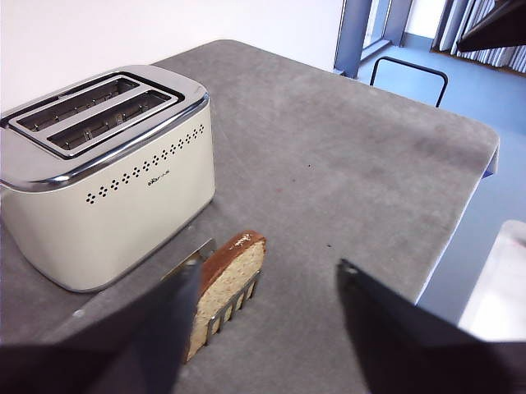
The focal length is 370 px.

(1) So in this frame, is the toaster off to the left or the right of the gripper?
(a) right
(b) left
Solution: b
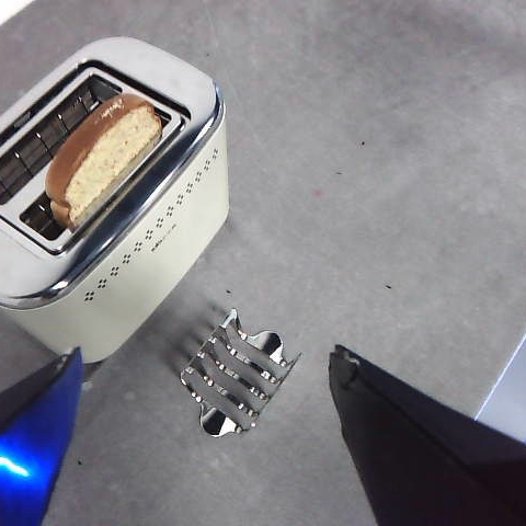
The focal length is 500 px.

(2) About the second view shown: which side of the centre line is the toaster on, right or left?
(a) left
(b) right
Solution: a
